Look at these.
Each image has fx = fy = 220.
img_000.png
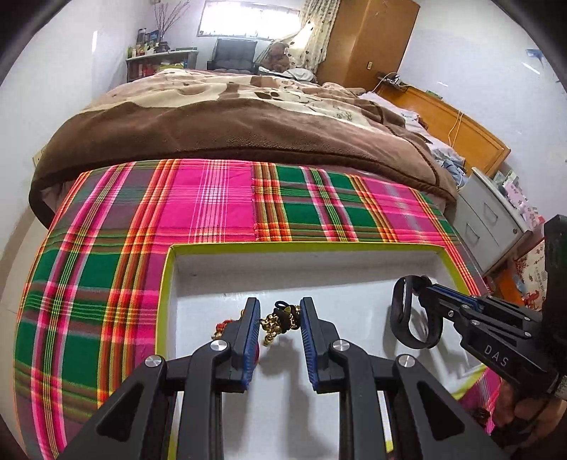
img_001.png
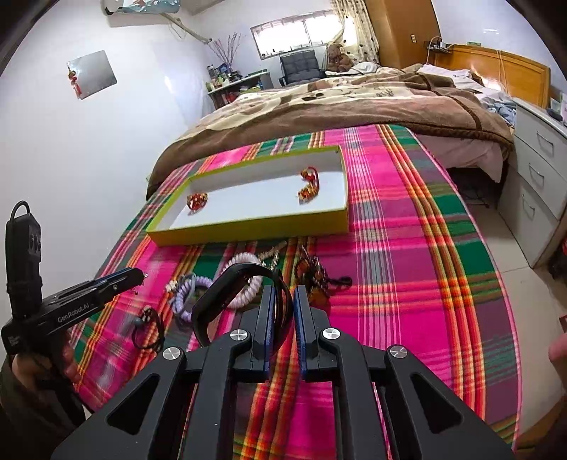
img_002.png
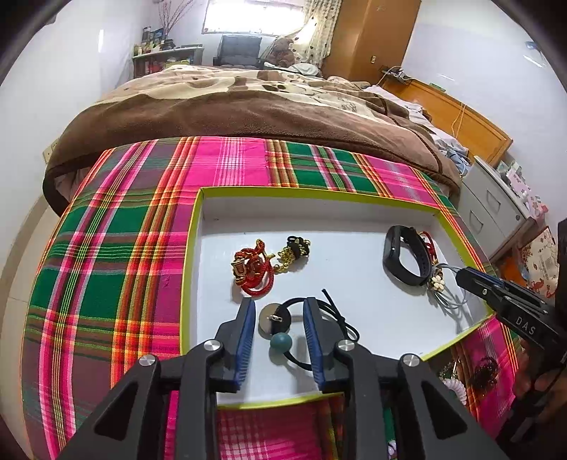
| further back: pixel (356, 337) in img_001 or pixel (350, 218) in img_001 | pixel (350, 218) in img_001 |
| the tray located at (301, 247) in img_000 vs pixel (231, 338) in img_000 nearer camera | pixel (231, 338) in img_000 |
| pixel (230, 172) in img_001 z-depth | 357 mm |
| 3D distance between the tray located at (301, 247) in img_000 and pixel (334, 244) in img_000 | 27 mm |
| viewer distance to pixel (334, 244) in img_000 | 168 mm |
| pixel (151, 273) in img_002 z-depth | 142 mm |
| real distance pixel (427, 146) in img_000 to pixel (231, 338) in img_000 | 1310 mm |
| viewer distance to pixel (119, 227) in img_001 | 1264 mm |
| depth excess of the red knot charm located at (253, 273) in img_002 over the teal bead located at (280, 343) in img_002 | 31 mm |
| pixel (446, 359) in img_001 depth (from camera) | 103 mm |
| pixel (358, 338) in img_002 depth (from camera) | 136 mm |
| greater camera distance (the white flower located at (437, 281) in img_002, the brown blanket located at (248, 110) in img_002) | the brown blanket |
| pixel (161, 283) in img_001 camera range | 243 mm |
